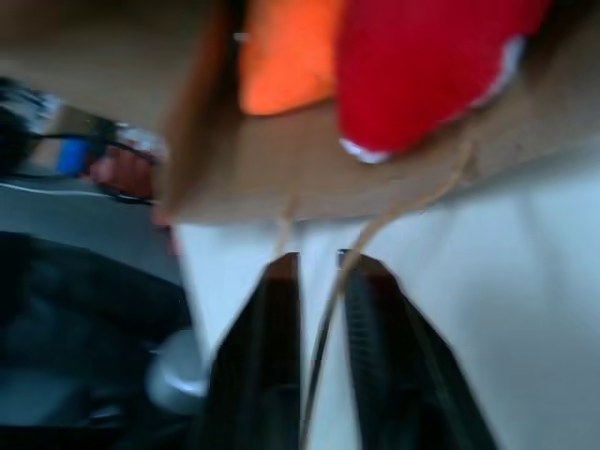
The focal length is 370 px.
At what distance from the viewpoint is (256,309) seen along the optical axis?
0.073 metres

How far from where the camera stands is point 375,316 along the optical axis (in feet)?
0.238

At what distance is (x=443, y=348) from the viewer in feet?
0.225

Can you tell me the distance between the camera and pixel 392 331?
0.070m

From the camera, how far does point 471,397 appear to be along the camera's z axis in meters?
0.063
